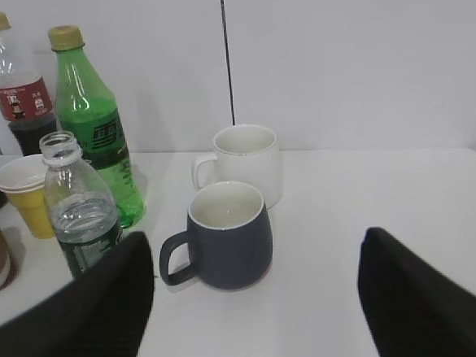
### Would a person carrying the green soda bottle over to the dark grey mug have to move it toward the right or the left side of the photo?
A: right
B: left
A

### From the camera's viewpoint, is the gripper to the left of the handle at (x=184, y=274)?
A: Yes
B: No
B

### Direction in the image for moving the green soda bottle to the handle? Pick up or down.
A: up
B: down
B

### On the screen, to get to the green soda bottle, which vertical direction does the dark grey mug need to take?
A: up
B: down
A

